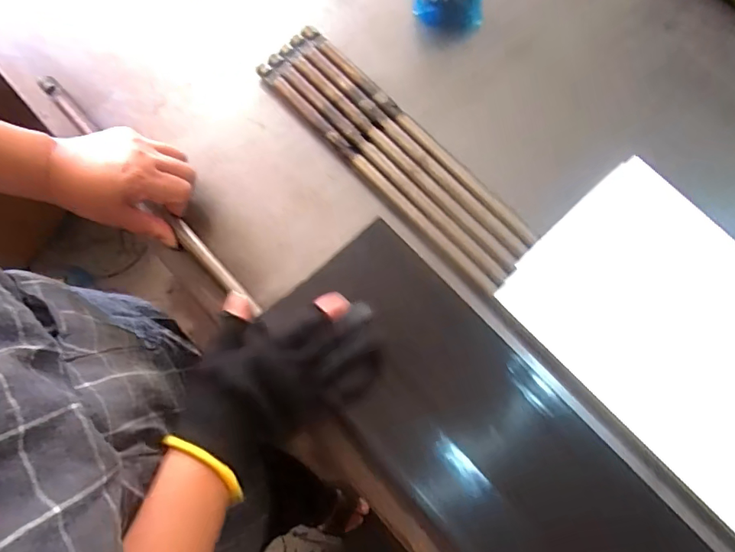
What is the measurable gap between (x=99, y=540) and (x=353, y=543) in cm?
104.2

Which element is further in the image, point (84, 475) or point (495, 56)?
point (495, 56)

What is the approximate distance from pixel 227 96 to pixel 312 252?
1.707ft

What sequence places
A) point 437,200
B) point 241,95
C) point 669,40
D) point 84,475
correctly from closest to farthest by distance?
point 84,475, point 437,200, point 669,40, point 241,95

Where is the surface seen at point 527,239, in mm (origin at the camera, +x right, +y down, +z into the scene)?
(154, -35, 456)

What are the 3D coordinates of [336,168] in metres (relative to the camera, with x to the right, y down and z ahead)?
(-0.032, -0.112, 0.493)

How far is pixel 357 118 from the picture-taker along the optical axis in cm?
49.7

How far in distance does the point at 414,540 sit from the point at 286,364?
0.19 meters

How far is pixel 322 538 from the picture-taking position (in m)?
1.12

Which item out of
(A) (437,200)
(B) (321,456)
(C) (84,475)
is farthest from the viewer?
(B) (321,456)

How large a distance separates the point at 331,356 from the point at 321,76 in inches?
11.77

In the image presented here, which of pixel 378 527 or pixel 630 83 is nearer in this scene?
pixel 630 83

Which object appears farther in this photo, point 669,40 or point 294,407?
point 669,40

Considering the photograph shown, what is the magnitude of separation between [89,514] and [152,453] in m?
0.16

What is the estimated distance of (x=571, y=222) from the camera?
0.47m

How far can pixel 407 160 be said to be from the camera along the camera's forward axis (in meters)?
0.48

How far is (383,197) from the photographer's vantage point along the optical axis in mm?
481

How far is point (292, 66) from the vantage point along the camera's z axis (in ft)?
1.69

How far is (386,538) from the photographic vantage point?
1097mm

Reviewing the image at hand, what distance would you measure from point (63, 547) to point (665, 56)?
0.65 meters

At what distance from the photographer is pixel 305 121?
50.4 centimetres

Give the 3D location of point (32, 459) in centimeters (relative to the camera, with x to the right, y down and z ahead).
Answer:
(-14.4, 7.9, 20.4)

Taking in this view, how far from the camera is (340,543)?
1.12 metres
